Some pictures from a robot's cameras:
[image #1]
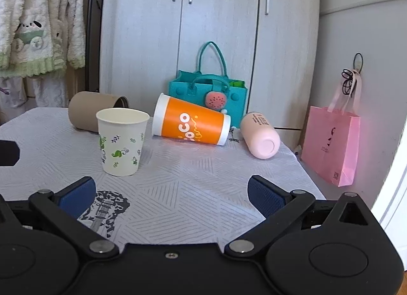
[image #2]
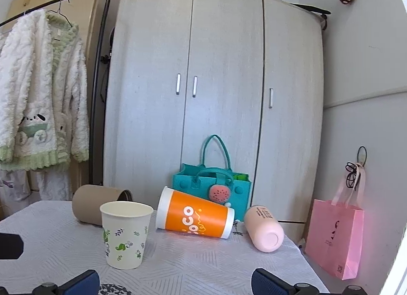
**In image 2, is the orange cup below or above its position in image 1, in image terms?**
below

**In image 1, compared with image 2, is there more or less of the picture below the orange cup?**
more

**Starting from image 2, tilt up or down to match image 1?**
down

